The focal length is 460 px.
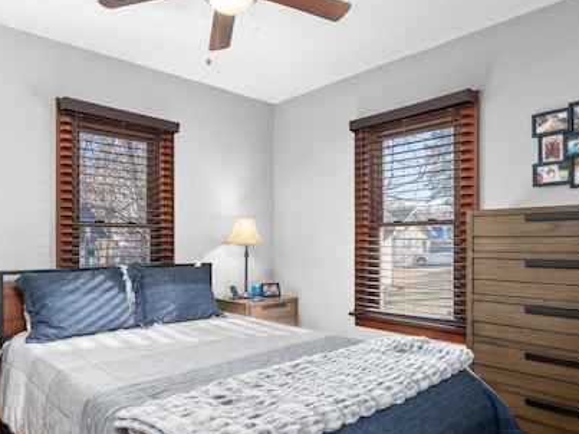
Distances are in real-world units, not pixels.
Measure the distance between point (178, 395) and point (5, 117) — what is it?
7.74ft

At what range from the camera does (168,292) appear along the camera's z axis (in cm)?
311

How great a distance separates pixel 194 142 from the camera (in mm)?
3958

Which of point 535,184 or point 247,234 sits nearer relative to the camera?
point 535,184

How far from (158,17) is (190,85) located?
1086 millimetres

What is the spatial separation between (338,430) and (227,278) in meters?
2.83

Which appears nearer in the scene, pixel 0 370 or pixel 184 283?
pixel 0 370

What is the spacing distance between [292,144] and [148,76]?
152 cm

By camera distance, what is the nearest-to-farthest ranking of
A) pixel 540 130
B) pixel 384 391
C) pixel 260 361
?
pixel 384 391 < pixel 260 361 < pixel 540 130

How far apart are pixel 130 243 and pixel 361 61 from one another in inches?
91.2

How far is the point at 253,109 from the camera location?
4.50 metres

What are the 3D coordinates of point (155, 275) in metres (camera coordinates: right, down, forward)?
(-0.95, 0.41, 3.15)

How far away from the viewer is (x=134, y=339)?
2.50 metres

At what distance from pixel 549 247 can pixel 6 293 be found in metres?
3.15

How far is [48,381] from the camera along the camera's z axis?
1.91 meters

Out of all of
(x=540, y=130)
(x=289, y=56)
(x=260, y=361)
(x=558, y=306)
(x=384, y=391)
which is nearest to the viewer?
(x=384, y=391)

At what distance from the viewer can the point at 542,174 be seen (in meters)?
3.00

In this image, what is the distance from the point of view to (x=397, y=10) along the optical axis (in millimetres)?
2980

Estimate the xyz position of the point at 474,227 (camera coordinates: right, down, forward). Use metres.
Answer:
(1.07, 0.07, 2.87)

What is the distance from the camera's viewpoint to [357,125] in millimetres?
3925

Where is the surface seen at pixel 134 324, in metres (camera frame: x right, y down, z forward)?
(-1.01, 0.69, 2.84)

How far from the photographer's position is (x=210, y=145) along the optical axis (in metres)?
4.08

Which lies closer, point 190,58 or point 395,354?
point 395,354
